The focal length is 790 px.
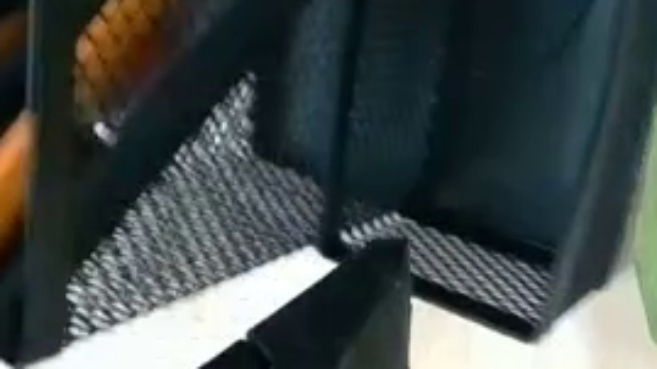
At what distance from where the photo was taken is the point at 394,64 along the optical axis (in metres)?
0.173

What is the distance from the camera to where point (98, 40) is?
0.397 feet

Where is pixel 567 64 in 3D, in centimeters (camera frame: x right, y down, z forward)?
(5.1, -2.5, 16.0)

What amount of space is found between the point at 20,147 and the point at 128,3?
2.6cm

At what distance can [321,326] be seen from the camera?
0.260ft

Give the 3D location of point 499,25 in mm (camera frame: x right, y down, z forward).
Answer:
(38, -35, 168)

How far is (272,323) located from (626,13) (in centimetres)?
9.3

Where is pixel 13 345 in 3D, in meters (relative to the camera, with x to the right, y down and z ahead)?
(-0.042, 0.022, 0.120)

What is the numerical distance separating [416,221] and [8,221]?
0.300 feet

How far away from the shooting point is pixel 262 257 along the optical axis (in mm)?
156

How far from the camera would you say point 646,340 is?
16.2cm

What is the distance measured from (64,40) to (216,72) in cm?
3.4

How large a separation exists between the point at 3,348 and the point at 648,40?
11.7 centimetres

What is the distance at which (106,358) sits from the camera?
296 mm

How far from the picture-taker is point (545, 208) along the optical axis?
0.171 metres

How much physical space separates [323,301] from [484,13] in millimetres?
104

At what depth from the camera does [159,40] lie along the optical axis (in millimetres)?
134

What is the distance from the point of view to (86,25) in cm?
11.3
